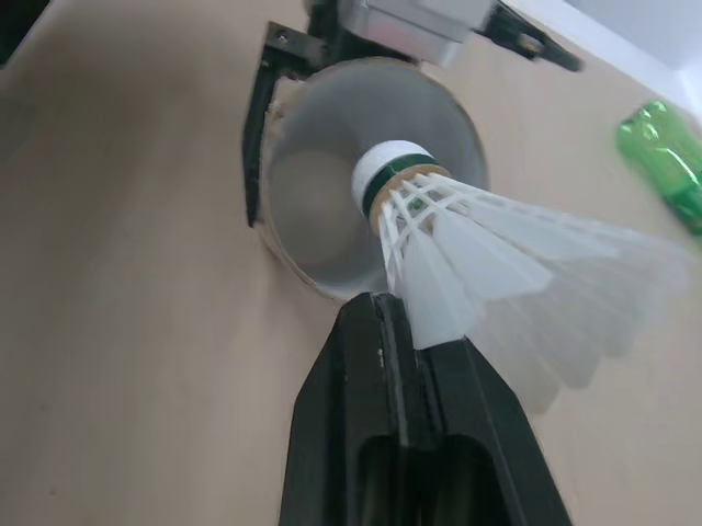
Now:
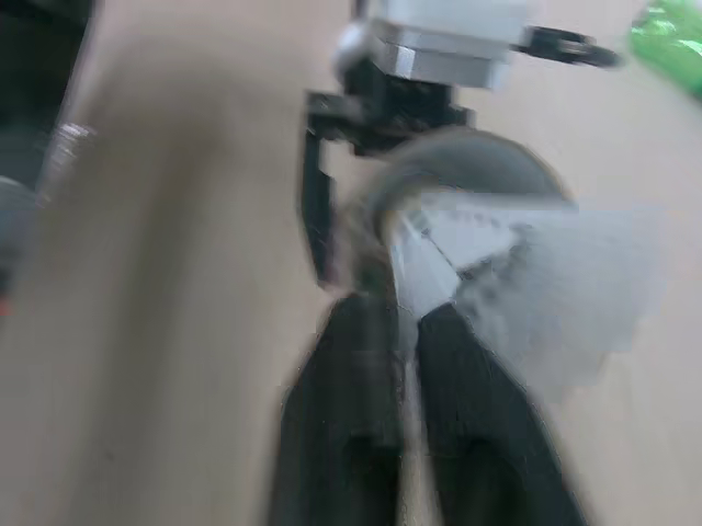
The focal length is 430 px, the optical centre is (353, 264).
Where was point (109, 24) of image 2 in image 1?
out of view
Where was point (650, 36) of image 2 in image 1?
[636, 137]
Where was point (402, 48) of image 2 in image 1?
moved
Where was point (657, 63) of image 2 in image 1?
[638, 162]
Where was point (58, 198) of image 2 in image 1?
out of view
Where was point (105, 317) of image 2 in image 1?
out of view
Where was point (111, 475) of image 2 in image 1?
out of view
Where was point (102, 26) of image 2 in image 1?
out of view
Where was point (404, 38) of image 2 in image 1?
moved
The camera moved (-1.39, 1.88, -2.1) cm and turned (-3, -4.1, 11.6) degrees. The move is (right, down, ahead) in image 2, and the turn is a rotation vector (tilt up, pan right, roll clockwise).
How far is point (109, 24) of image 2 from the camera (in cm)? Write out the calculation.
In image 1: out of view, so can't triangulate
Estimated depth: about 29.9 cm
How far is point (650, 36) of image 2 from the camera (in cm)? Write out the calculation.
In image 1: (636, 137)
Lens distortion: small
With the camera's turn undone = (636, 137) rotated by (3, 4.1, -11.6) degrees = (652, 43)
Shift in y = 43 - 36 = 7 px, too small to triangulate
Estimated depth: about 47.3 cm
